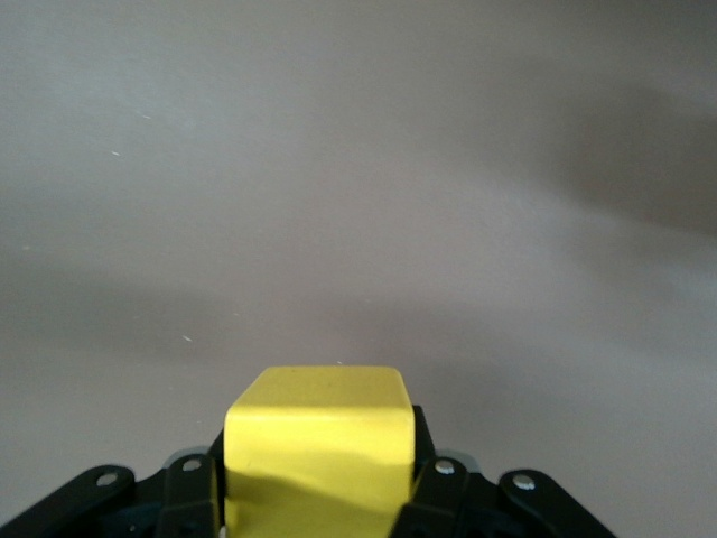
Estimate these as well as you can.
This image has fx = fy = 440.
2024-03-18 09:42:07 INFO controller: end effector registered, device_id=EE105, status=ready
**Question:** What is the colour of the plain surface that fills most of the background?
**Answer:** The surface is grey.

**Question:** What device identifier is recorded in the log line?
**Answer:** The recorded device identifier is EE105.

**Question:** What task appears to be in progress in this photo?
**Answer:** Gripping a block

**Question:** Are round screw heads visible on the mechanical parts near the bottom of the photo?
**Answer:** Yes, round screw heads are visible on those parts.

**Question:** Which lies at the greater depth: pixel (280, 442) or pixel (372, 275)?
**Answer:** pixel (372, 275)

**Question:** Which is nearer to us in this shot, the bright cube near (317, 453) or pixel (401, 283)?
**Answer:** bright cube near (317, 453)

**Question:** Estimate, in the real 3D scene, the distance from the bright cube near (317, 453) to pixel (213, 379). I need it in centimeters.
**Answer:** 25.7

